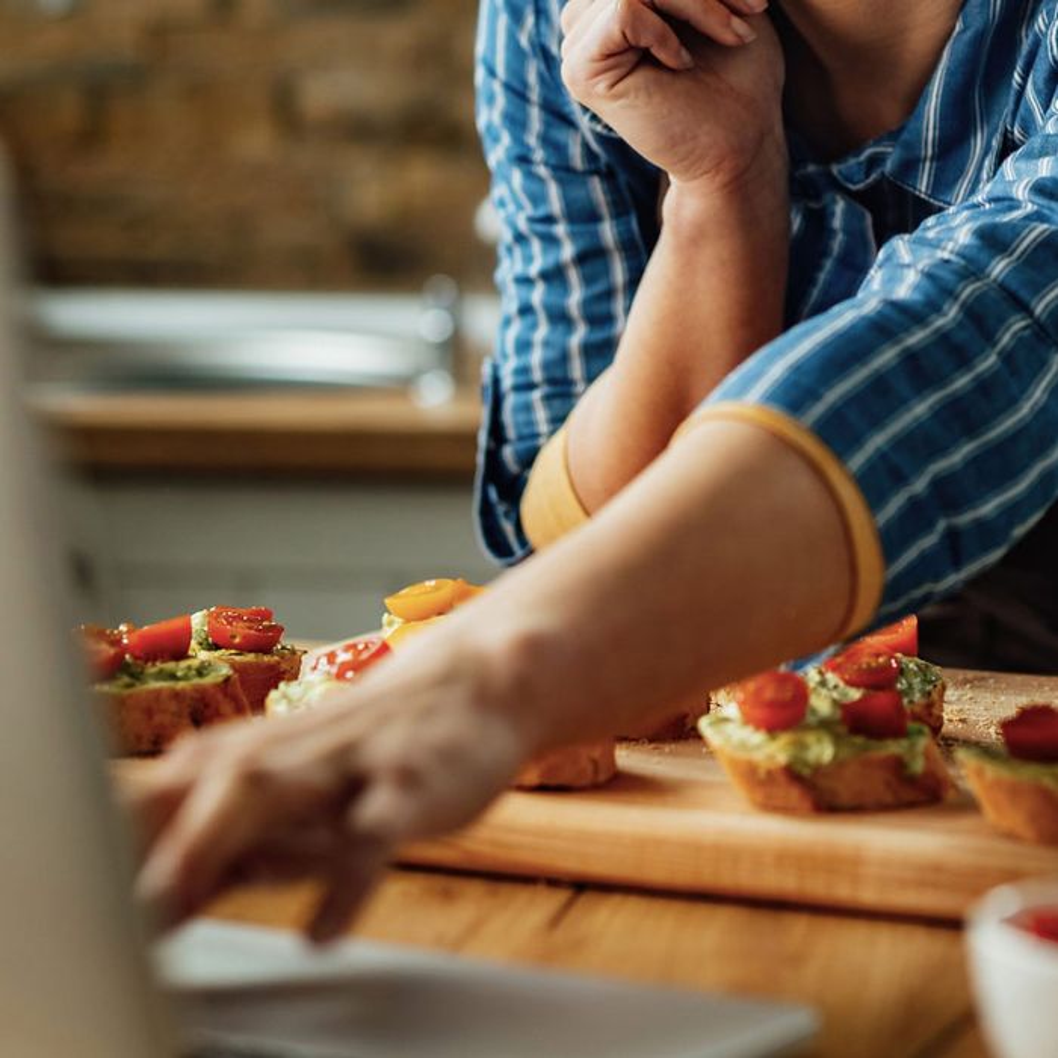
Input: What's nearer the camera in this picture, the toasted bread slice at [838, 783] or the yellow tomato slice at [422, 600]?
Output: The toasted bread slice
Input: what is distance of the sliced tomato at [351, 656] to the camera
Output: ~39.3 inches
